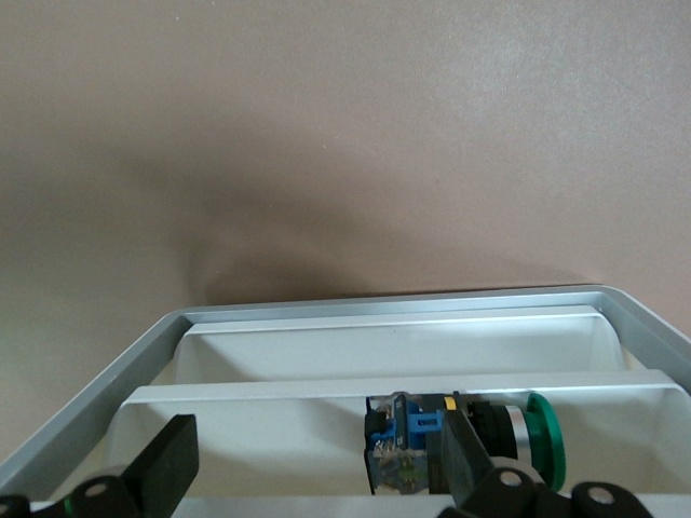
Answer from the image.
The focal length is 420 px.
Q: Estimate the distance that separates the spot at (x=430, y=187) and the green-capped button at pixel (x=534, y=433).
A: around 5.5 inches
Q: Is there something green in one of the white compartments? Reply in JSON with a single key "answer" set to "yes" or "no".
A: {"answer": "yes"}
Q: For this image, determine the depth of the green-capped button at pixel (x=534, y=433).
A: around 6.3 inches
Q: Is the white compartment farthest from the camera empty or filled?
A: Empty
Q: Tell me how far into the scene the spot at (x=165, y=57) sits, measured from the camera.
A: around 9.3 inches
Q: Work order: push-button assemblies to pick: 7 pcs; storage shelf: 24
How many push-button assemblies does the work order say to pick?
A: The work order says to pick 7 pcs.
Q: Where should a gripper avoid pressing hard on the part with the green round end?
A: On its exposed circuit board
